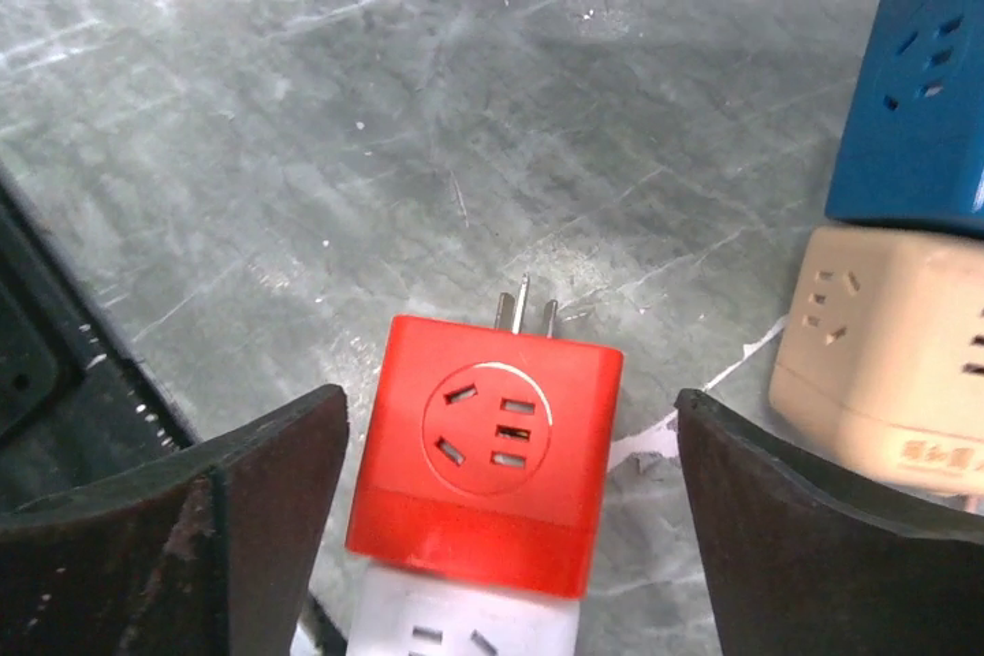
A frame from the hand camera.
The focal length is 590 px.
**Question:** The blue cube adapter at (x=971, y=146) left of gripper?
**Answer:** No

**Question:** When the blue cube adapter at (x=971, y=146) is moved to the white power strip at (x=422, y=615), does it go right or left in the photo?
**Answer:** left

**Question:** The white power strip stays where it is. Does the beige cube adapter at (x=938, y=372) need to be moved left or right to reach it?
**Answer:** left

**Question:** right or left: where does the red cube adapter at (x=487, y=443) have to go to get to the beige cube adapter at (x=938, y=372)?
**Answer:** right

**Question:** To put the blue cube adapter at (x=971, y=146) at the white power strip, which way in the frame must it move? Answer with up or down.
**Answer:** down

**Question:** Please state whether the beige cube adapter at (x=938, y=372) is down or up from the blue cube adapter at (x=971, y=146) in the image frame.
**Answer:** down

